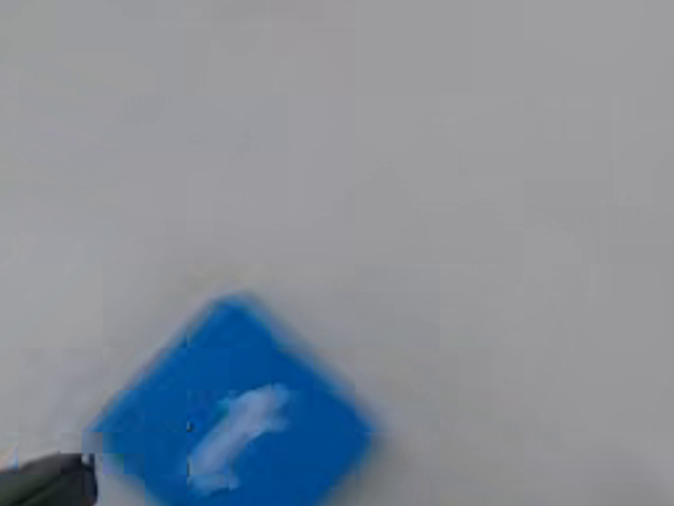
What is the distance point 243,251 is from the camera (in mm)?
173

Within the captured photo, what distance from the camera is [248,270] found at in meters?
0.172

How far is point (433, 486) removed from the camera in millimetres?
165

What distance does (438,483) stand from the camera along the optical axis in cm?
16.5

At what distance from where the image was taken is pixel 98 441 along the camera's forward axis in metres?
0.156

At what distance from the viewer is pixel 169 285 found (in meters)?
0.168

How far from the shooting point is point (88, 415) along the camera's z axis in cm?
15.8

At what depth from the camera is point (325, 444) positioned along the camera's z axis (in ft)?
0.522

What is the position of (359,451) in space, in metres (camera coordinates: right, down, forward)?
(0.004, 0.031, 0.160)

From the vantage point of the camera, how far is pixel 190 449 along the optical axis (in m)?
0.155
